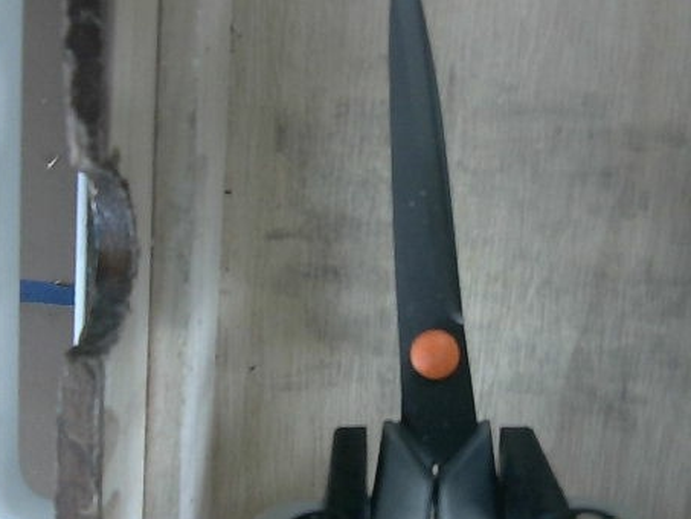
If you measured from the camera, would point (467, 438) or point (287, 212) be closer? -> point (467, 438)
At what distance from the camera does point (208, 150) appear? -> roughly 18.9 cm
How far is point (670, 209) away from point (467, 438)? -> roughly 10.8 cm
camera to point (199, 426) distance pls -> roughly 20.4 cm
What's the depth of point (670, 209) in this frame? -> roughly 20.7 cm
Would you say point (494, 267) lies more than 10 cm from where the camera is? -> yes
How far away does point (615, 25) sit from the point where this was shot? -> roughly 20.1 cm
